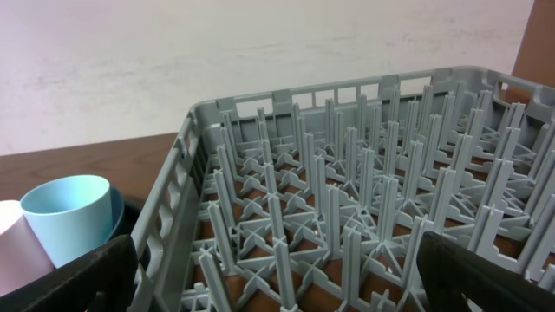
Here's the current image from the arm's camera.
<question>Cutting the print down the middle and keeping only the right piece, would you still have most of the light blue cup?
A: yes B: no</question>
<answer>B</answer>
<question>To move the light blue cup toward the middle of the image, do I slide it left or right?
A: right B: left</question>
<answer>A</answer>
